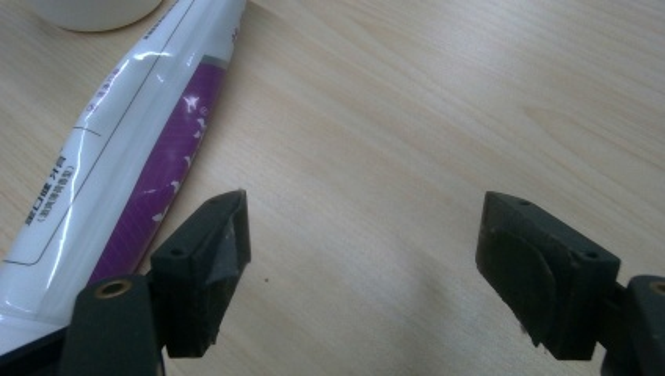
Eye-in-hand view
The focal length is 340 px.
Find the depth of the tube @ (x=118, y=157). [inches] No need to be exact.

Looks like 4 inches.

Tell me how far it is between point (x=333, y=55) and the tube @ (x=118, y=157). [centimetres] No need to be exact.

Approximately 11 centimetres.

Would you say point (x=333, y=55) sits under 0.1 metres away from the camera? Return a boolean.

false

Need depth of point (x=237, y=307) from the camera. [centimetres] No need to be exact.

Roughly 12 centimetres from the viewpoint.

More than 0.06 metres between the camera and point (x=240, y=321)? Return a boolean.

true

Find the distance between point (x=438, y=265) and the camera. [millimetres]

Approximately 128 millimetres.

